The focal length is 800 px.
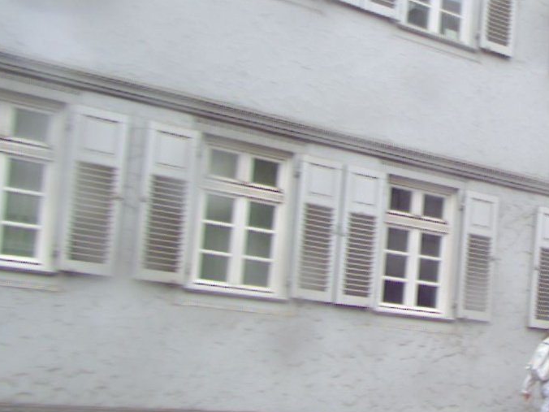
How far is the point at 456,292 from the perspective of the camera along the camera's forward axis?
856 centimetres

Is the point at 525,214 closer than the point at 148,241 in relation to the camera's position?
No

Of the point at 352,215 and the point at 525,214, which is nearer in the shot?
the point at 352,215

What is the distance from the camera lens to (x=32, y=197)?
7671 millimetres

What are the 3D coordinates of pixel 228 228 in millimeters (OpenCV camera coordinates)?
(-407, 217, 7972)

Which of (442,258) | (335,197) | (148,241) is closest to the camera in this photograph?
(148,241)

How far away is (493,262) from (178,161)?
358cm

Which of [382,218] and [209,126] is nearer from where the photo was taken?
[209,126]

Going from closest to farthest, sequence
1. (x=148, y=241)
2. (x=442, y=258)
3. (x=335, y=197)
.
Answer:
(x=148, y=241), (x=335, y=197), (x=442, y=258)

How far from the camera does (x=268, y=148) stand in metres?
8.20

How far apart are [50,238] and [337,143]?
2.82 metres

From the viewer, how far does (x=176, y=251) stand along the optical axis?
25.0ft

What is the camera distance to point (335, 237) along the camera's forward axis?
8.14 meters

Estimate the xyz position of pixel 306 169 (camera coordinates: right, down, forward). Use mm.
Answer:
(333, -339, 8105)

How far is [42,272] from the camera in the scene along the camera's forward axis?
7.29m

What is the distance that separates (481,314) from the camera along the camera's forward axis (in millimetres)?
8620

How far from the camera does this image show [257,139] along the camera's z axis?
26.6 ft

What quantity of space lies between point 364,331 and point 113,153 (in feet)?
9.36

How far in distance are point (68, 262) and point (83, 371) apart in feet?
2.97

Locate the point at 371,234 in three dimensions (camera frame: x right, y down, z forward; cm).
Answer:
(100, 28, 829)

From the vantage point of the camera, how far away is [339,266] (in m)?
8.14

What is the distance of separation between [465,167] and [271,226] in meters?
2.32

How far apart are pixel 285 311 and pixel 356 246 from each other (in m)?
0.98
